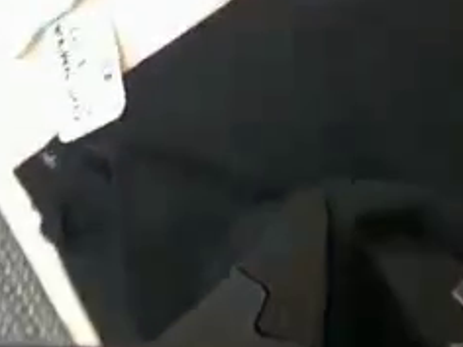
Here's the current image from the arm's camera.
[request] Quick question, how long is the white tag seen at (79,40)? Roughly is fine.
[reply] 46 mm
